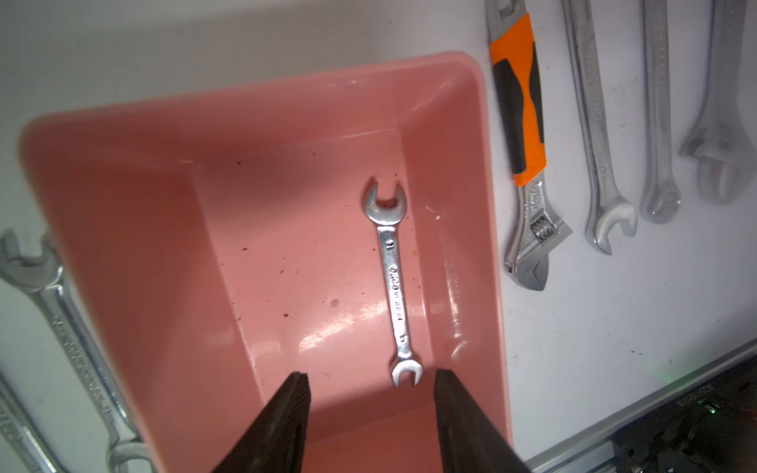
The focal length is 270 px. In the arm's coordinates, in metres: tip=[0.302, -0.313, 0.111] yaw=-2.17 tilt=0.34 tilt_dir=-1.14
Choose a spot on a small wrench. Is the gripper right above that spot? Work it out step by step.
Small wrench: at (660, 201)
Going straight down, the gripper lands at: (350, 283)
Offset right in the picture ≈ 0.270 m
Offset up in the picture ≈ 0.051 m
Picture right, in the arm's axes = (cos(yaw), sin(yaw)) = (cos(-2.17), sin(-2.17)) = (-0.564, -0.826)
Picture up, in the arm's axes = (-sin(yaw), cos(yaw)) = (0.826, -0.564)
Move = offset right * picture right + offset up * picture up = 0.270 * (-0.564, -0.826) + 0.051 * (0.826, -0.564) = (-0.110, -0.252) m
New position = tip + move = (0.302, -0.313) + (-0.110, -0.252) = (0.192, -0.565) m
Length of the move = sqrt((-0.110)^2 + (-0.252)^2) = 0.275 m
Lined up (within 0.02 m)? 0.275 >= 0.02, so no
